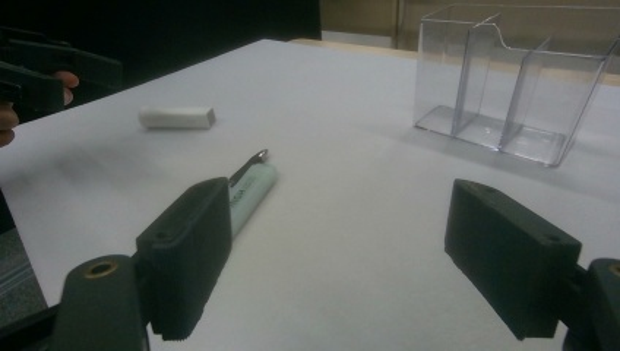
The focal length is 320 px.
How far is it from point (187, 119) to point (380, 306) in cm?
29.9

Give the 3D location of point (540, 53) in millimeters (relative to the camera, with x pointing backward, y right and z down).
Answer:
(-217, 159, -84)

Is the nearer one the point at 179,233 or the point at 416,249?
the point at 179,233

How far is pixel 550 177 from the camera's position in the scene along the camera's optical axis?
24.0 cm

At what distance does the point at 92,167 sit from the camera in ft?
1.082

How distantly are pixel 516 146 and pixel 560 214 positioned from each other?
75 millimetres

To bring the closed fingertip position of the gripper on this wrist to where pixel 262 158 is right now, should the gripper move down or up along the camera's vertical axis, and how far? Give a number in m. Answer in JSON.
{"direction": "up", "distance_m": 0.022}

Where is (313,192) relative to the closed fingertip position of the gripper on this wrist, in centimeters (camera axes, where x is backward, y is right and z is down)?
(-14.6, -0.5, 0.7)

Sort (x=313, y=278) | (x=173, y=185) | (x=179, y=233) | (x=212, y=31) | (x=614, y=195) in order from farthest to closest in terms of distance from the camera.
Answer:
1. (x=212, y=31)
2. (x=173, y=185)
3. (x=614, y=195)
4. (x=313, y=278)
5. (x=179, y=233)

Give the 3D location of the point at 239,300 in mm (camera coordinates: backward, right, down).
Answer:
(-187, -42, 74)

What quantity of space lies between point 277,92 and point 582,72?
0.323m

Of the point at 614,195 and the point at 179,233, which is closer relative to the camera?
the point at 179,233

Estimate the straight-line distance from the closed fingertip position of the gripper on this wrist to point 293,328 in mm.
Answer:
97

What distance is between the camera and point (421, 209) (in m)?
0.230

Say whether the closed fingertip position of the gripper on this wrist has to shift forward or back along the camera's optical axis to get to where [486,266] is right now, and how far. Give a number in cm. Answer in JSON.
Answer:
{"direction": "back", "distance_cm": 3.9}

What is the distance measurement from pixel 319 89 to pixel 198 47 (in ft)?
2.560

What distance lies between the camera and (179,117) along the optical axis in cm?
37.0

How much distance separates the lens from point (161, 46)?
93.9cm

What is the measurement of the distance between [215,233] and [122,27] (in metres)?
0.986

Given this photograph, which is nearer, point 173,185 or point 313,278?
point 313,278

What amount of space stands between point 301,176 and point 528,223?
0.724ft

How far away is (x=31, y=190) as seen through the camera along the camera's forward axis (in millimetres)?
307

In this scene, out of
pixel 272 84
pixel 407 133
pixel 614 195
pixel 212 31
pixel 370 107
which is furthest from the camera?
pixel 212 31

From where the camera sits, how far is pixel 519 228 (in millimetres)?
62

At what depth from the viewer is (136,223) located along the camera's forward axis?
0.829ft

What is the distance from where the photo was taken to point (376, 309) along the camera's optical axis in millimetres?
173

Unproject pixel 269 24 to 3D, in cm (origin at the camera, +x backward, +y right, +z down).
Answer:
(-127.1, -15.9, -60.7)
